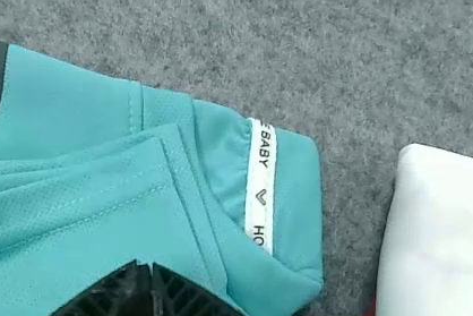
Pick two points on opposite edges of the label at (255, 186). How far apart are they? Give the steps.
True size ≈ 1.0 cm
Edges: (246, 186), (273, 187)
Apparent size = √((273 - 246)² + (187 - 186)²) = 27 px
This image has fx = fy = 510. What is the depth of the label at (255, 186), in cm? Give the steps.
Depth = focal length · true size / apparent size = 510 · 1.0 / 27 = 18.9 cm
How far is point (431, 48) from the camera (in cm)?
24.3
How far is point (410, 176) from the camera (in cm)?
19.3
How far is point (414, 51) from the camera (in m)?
0.240
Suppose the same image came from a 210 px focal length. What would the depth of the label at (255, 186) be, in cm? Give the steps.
Depth = focal length · true size / apparent size = 210 · 1.0 / 27 = 7.8 cm
